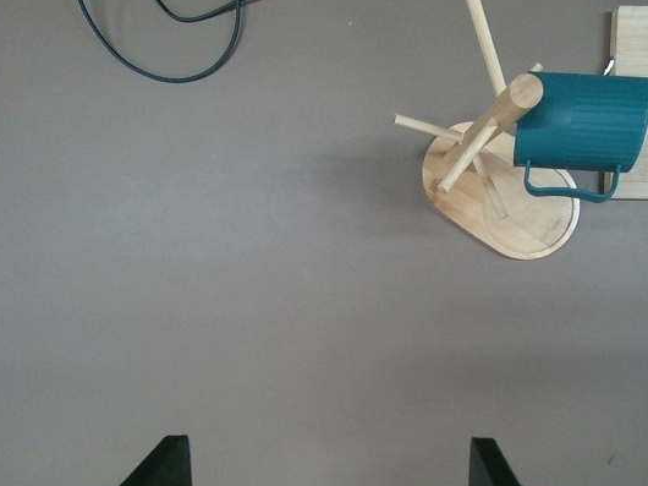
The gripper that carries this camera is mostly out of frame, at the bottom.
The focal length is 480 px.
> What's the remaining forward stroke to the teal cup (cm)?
22.8
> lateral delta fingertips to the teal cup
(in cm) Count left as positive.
-19.3
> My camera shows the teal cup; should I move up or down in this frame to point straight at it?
up
